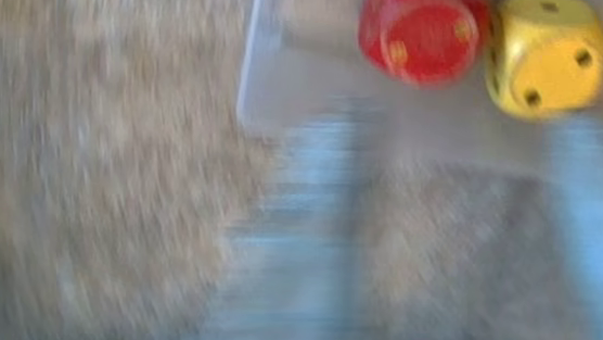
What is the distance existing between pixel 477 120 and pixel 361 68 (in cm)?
7.5

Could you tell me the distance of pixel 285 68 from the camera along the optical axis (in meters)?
0.377

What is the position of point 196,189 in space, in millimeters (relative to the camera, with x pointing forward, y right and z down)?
(421, -58, 11)

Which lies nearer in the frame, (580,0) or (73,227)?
(580,0)

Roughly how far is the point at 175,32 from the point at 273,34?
4.9cm

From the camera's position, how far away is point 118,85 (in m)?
0.383

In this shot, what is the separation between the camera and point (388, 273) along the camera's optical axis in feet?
1.490

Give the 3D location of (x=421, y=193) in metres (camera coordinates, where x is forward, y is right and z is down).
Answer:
(0.424, 0.074, 0.014)

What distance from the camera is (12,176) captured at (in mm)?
415

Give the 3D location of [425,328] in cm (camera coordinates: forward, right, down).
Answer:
(48.9, 8.8, 11.1)

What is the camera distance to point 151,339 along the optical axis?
1.600 ft

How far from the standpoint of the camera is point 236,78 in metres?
0.381

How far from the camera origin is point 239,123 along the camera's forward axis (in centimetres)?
39.6

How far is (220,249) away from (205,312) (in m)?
0.052

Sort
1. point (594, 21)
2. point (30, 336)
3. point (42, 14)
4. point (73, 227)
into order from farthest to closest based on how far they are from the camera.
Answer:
point (30, 336) → point (73, 227) → point (42, 14) → point (594, 21)

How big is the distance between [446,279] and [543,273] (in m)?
0.068

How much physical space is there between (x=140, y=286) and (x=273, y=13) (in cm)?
20.1

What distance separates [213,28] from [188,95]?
0.041 metres

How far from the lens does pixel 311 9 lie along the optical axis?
0.360 m

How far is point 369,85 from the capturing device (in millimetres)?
381

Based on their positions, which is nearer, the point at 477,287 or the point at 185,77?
the point at 185,77

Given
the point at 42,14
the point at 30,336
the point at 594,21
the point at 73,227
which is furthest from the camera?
the point at 30,336

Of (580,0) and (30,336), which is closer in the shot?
(580,0)
